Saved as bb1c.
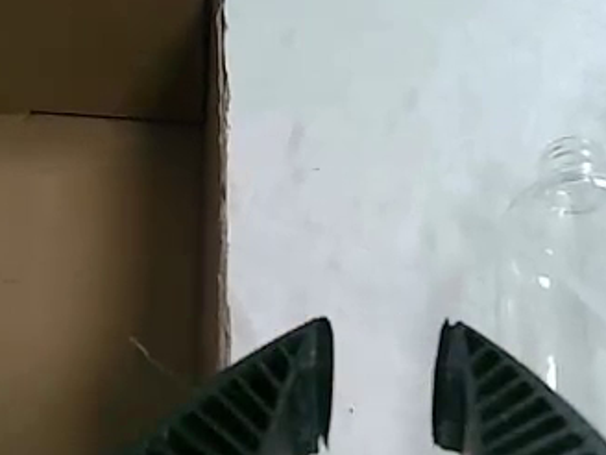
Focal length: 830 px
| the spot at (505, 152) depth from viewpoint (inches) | 11 |
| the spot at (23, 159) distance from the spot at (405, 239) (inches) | 5 |
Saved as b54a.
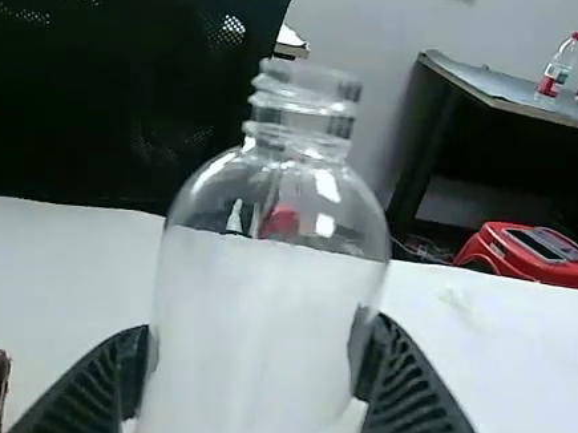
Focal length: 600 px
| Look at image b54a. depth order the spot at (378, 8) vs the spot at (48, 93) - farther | spot at (378, 8) |
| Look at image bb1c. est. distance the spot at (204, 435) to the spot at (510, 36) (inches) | 10 |
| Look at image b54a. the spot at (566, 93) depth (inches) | 80 |
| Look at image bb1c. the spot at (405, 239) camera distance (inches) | 10 |
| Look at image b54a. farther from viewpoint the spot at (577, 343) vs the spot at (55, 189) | spot at (55, 189) |
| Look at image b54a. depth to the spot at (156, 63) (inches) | 20 |
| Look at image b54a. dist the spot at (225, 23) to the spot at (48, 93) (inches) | 6 |
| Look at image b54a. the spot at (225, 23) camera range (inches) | 19 |
